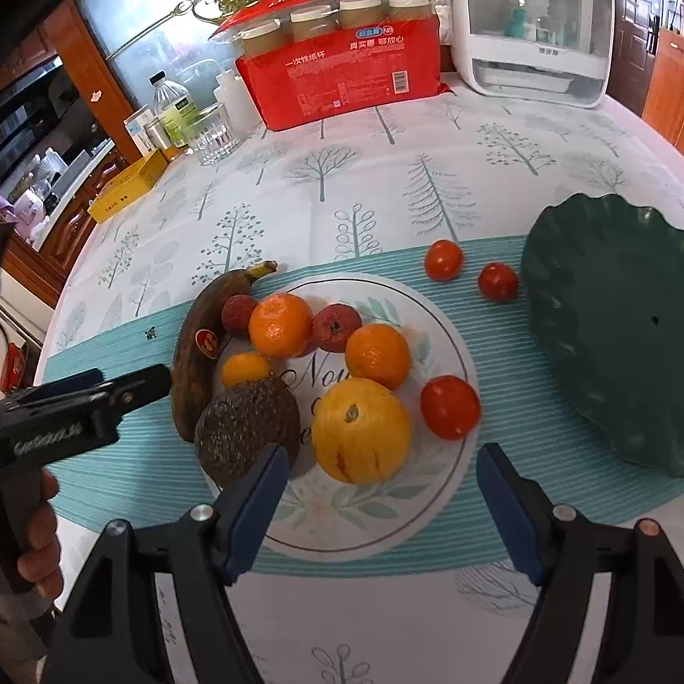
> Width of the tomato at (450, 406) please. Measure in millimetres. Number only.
36
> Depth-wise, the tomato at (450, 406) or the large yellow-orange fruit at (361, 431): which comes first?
large yellow-orange fruit
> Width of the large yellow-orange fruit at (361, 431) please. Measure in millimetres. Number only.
49
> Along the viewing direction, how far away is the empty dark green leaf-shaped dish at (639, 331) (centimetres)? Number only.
17.9
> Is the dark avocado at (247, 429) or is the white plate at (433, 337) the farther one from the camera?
white plate
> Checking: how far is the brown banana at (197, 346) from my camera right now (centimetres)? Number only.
20.7
